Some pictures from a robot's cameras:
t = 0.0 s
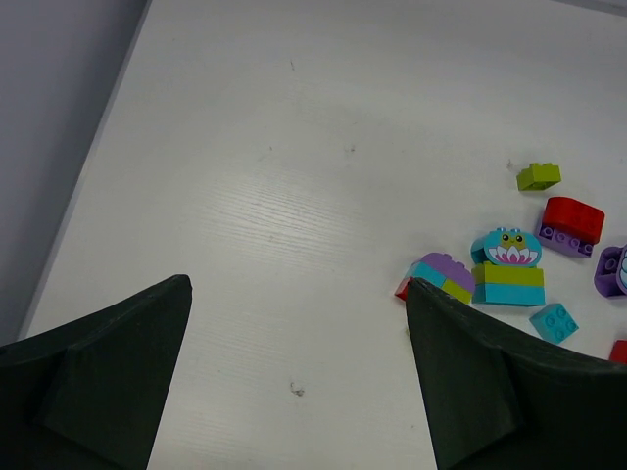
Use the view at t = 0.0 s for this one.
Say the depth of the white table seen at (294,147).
0.443 m

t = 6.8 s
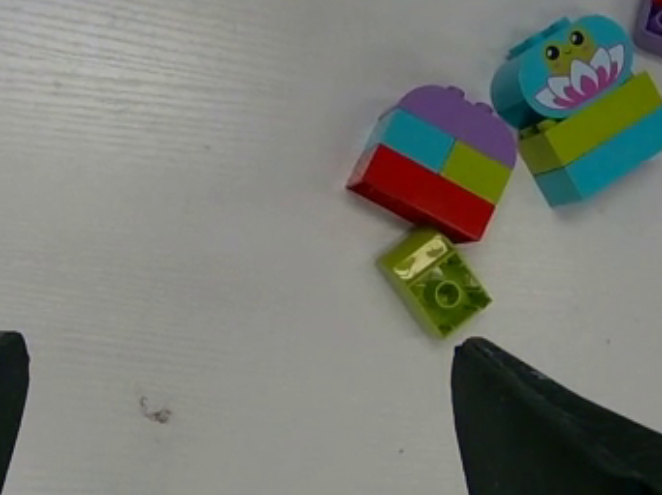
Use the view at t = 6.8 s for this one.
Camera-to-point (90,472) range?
0.340 m

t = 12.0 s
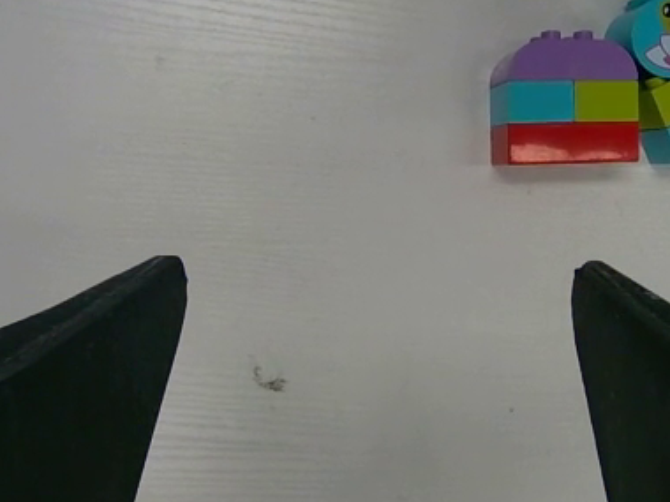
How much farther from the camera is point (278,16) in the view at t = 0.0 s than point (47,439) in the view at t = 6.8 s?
0.146 m

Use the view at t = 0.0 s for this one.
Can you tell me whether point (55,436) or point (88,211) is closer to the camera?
point (55,436)

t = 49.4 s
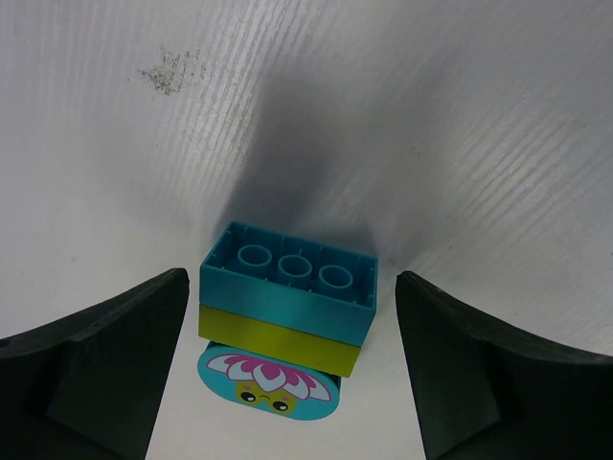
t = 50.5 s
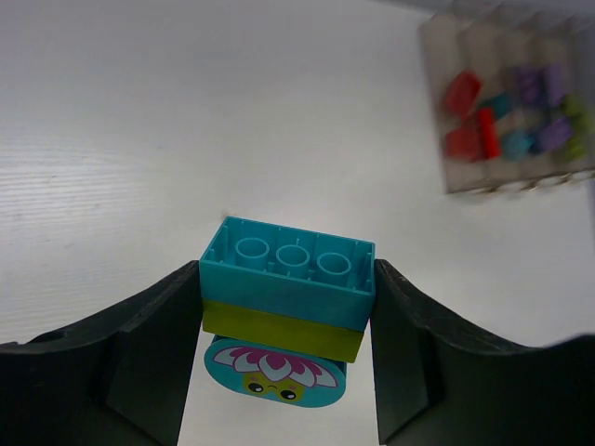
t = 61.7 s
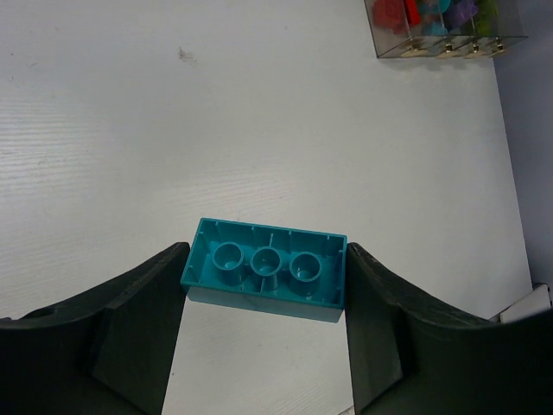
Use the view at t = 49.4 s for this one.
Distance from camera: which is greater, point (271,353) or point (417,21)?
point (271,353)

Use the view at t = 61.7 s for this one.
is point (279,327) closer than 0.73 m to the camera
yes

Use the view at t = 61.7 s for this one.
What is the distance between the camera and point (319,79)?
0.428 m

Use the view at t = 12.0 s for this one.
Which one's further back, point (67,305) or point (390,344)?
point (390,344)

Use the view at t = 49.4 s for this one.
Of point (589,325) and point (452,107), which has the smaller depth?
point (452,107)

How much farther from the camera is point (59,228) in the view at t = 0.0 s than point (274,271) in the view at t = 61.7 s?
0.296 m

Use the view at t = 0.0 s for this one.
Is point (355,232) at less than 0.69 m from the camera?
yes

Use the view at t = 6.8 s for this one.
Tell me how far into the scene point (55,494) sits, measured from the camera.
0.336 m

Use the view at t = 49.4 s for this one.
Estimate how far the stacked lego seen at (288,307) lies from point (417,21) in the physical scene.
0.094 m

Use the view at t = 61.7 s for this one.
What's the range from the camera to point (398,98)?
0.501 m

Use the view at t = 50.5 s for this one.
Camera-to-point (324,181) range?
0.384 m

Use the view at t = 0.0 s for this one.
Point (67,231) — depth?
0.409 m

